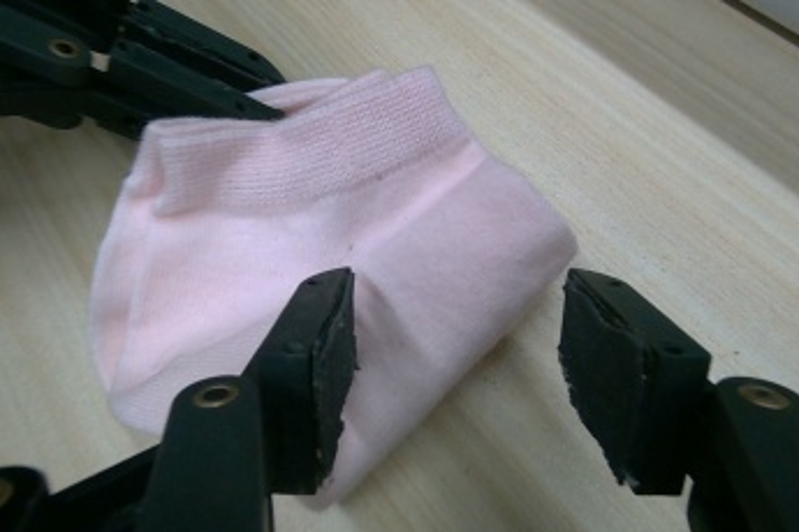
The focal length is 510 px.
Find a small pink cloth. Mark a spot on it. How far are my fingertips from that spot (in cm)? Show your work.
Where the fingertips would meet: at (455, 306), depth ~ 11.2 cm
Small pink cloth: at (360, 183), depth ~ 10.7 cm
Ahead = object depth - fingertip depth = 10.7 - 11.2 = -0.5 cm
Right of the fingertips ~ -2.1 cm
Down from the fingertips ~ -2.6 cm
Total distance = sqrt(ahead**2 + right**2 + down**2) = sqrt((-0.5)**2 + (-2.1)**2 + (-2.6)**2) = 3.4 cm
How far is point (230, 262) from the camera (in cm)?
10.1
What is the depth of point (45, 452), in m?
0.124
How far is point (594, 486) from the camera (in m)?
0.114
